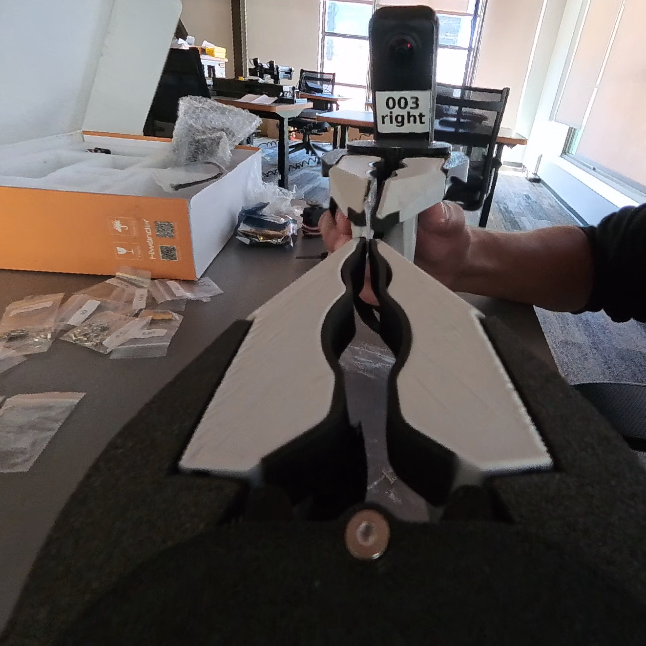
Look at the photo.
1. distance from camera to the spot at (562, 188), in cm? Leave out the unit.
376.1
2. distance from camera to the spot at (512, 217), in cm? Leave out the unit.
325.0
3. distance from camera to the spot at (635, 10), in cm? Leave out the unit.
264.1
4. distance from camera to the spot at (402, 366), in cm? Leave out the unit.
8.2
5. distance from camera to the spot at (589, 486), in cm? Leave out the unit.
5.9
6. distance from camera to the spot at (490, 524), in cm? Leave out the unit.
5.3
